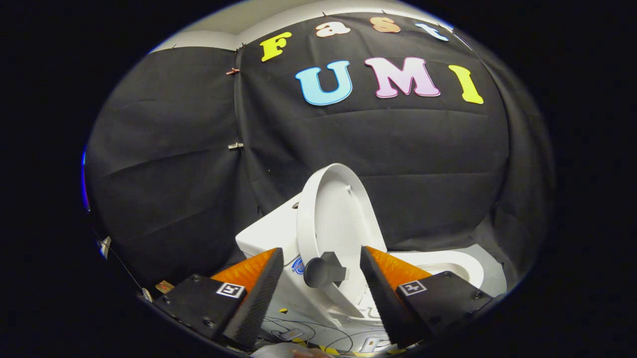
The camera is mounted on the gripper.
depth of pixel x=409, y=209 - 74.8 centimeters.
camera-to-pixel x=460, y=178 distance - 61.0 centimeters.
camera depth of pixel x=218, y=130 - 73.2 centimeters.
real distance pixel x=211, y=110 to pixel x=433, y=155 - 120.6 centimeters.
